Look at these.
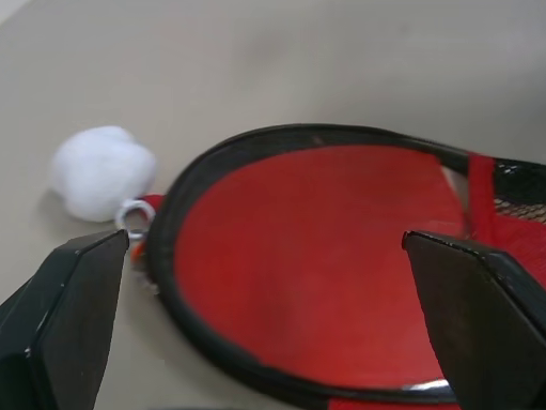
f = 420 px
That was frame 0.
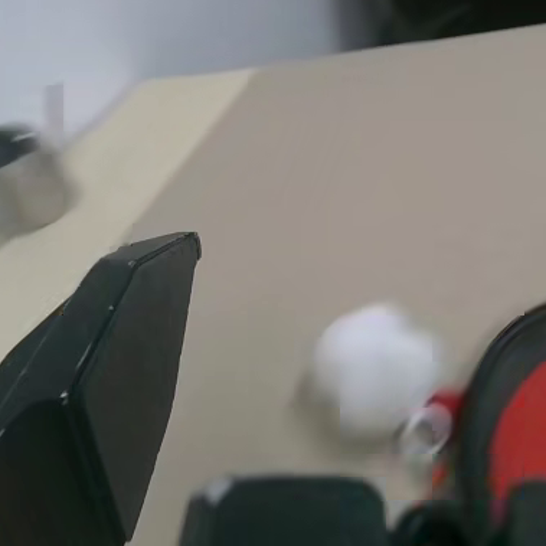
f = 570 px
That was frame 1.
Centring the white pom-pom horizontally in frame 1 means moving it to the left.
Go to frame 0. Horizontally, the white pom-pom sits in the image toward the left.
